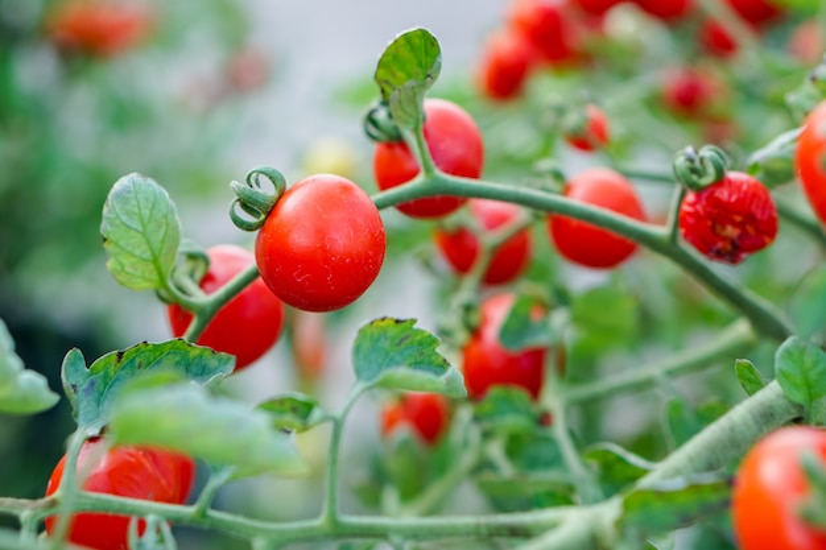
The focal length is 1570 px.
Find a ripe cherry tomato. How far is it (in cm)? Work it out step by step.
Pixel: (321, 244)
Edges: (293, 306), (349, 180)
Span in pixels = √((349 − 293)² + (306 − 180)²) = 138 px
Actual span ≈ 2.7 cm
Distance from the camera = focal length × actual span / span in pixels = 1570 × 2.7 / 138 = 30.7 cm
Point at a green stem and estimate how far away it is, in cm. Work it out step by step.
Pixel: (615, 224)
Edges: (381, 193), (793, 331)
Span in pixels = √((793 − 381)² + (331 − 193)²) = 434 px
Actual span ≈ 9.3 cm
Distance from the camera = focal length × actual span / span in pixels = 1570 × 9.3 / 434 = 33.6 cm
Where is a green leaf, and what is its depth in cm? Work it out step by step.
Pixel: (205, 430)
Edges: (112, 404), (302, 459)
Span in pixels = √((302 − 112)² + (459 − 404)²) = 198 px
Actual span ≈ 3.1 cm
Distance from the camera = focal length × actual span / span in pixels = 1570 × 3.1 / 198 = 24.6 cm
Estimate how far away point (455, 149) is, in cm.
34.6
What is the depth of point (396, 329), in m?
0.317
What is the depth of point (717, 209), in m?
0.329
